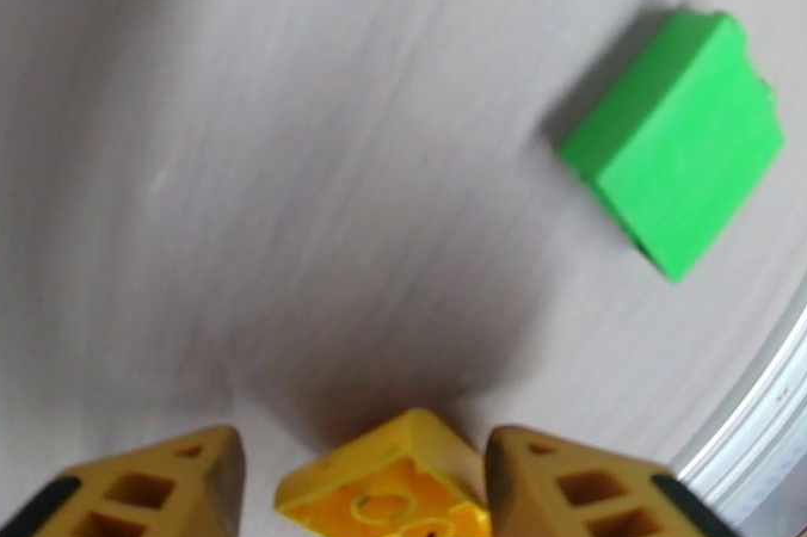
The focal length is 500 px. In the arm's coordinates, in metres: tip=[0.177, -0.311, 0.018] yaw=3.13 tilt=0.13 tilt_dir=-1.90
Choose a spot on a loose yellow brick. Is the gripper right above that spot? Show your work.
Loose yellow brick: at (390, 507)
Going straight down, the gripper lands at: (365, 456)
Offset right in the picture: about 0.005 m
Offset up in the picture: about -0.011 m
Picture right, in the arm's axes = (cos(yaw), sin(yaw)) = (cos(3.13), sin(3.13)) = (-1.000, 0.012)
Picture up, in the arm's axes = (-sin(yaw), cos(yaw)) = (-0.012, -1.000)
Move = offset right * picture right + offset up * picture up = 0.005 * (-1.000, 0.012) + (-0.011) * (-0.012, -1.000) = (-0.005, 0.011) m
Target = tip + move = (0.177, -0.311) + (-0.005, 0.011) = (0.172, -0.300) m
Length of the move = sqrt((-0.005)^2 + 0.011^2) = 0.012 m
Lined up (within 0.02 m)? 0.012 < 0.02, so yes
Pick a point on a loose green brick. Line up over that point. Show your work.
Loose green brick: at (677, 142)
Going straight down, the gripper lands at: (365, 456)
Offset right in the picture: about 0.047 m
Offset up in the picture: about 0.065 m
Picture right, in the arm's axes = (cos(yaw), sin(yaw)) = (cos(3.13), sin(3.13)) = (-1.000, 0.012)
Picture up, in the arm's axes = (-sin(yaw), cos(yaw)) = (-0.012, -1.000)
Move = offset right * picture right + offset up * picture up = 0.047 * (-1.000, 0.012) + 0.065 * (-0.012, -1.000) = (-0.048, -0.064) m
Target = tip + move = (0.177, -0.311) + (-0.048, -0.064) = (0.129, -0.375) m
Length of the move = sqrt((-0.048)^2 + (-0.064)^2) = 0.080 m
Lined up before moving (within 0.02 m)? 0.080 >= 0.02, so no
